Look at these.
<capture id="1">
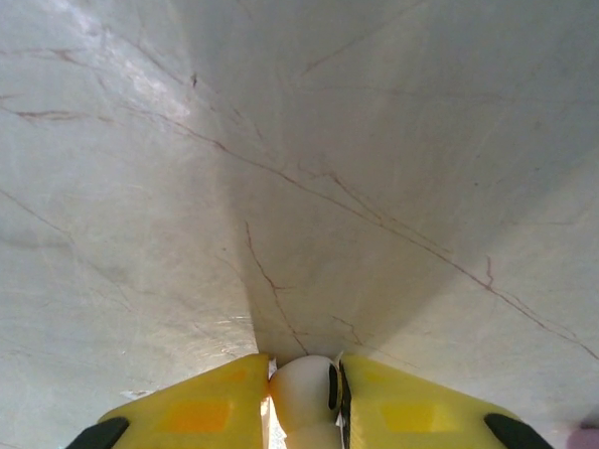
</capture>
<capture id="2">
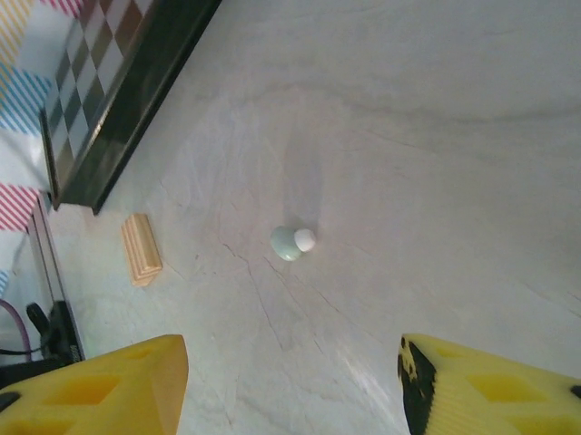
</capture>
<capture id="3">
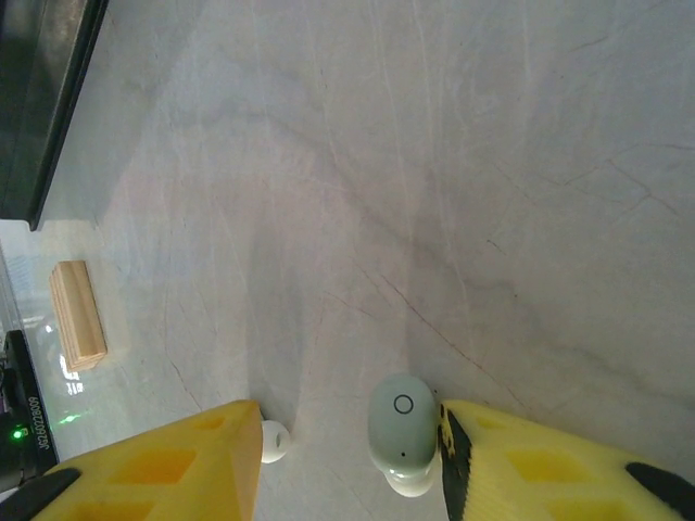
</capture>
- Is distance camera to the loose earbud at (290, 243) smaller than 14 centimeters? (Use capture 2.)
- No.
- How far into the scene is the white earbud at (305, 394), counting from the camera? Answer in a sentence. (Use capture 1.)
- In camera coordinates, the white earbud at (305, 394) has a depth of 8.2 centimeters.
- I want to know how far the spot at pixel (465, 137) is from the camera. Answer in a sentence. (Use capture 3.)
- Relative to the camera, the spot at pixel (465, 137) sits at a depth of 8.9 centimeters.
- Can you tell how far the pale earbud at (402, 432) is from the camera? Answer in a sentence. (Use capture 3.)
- Measured from the camera, the pale earbud at (402, 432) is 9.4 centimeters away.
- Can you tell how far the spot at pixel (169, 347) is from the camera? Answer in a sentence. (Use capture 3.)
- The distance between the lens and the spot at pixel (169, 347) is 18.8 centimeters.
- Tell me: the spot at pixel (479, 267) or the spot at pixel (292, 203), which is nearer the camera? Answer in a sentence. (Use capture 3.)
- In the depth comparison of the spot at pixel (479, 267) and the spot at pixel (292, 203), the closer one is the spot at pixel (479, 267).
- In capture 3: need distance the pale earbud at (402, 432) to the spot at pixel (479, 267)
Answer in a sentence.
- Between the pale earbud at (402, 432) and the spot at pixel (479, 267), the distance is 4.0 centimeters.
